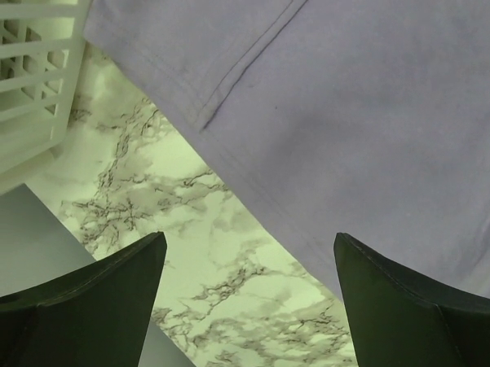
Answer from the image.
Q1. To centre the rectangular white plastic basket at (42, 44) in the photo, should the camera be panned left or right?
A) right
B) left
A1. B) left

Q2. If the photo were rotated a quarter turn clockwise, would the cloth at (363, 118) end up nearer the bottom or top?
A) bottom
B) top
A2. A) bottom

